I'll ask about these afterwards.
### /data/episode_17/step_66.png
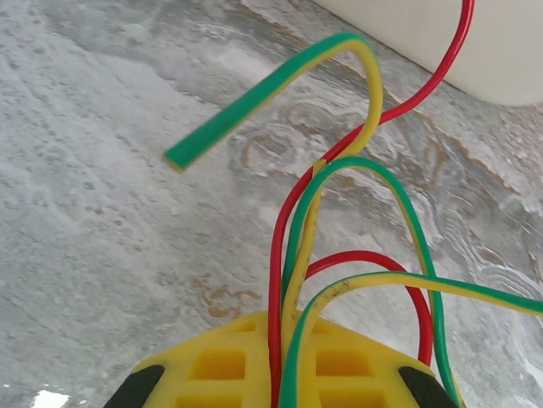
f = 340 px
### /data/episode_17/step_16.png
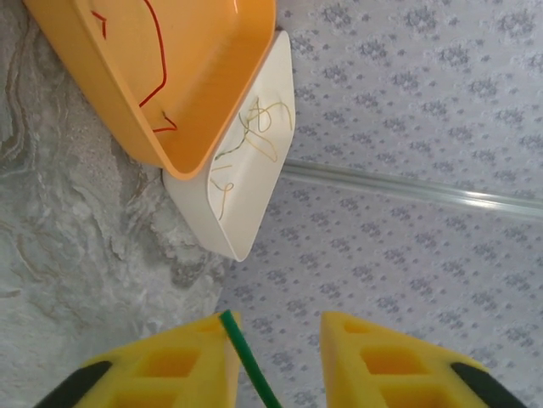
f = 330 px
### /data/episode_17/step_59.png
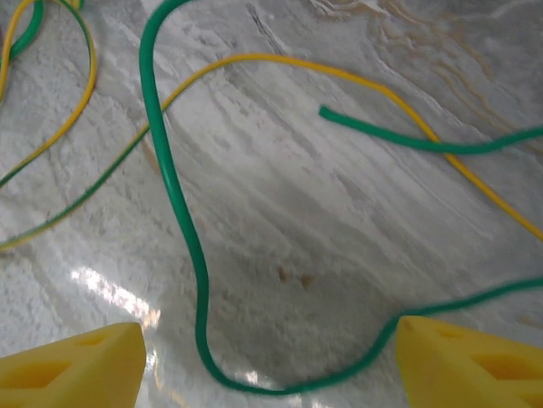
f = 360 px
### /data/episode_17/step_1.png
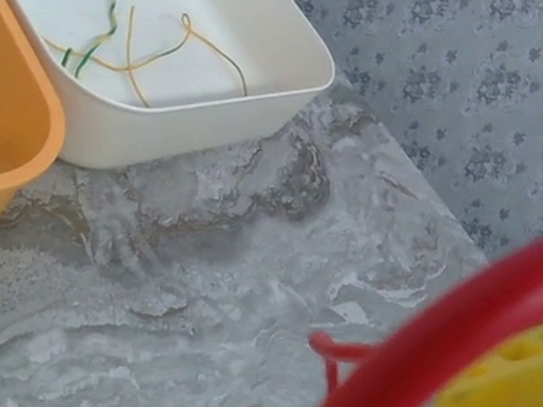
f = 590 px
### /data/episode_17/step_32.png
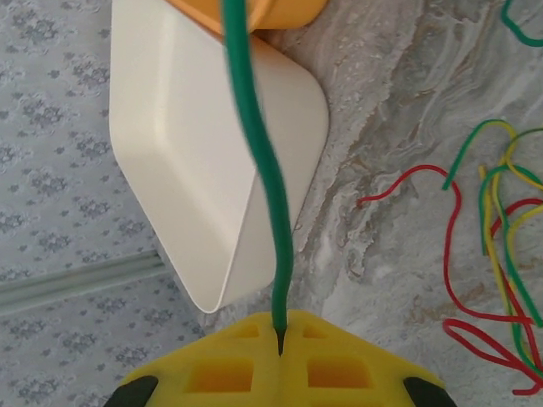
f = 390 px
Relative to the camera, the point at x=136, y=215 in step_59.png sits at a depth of 11.8 centimetres.
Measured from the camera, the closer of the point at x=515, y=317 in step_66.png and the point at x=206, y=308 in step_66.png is the point at x=206, y=308 in step_66.png.
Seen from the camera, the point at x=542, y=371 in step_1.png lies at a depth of 12.7 centimetres.
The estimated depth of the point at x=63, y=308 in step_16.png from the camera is 32.4 centimetres.
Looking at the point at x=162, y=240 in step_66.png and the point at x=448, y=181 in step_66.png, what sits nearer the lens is the point at x=162, y=240 in step_66.png.
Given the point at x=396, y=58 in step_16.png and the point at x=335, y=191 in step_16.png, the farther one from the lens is the point at x=335, y=191 in step_16.png.
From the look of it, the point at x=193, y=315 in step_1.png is 37.3 centimetres from the camera.
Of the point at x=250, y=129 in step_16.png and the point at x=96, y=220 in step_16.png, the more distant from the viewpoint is the point at x=250, y=129 in step_16.png.
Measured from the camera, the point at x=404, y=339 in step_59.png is 9.0 centimetres away.
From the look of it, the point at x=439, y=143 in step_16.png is 71.4 centimetres from the camera.
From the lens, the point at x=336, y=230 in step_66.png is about 14.5 centimetres away.
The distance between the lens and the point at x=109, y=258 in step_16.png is 37.2 centimetres.
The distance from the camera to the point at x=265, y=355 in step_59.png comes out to 11.4 centimetres.
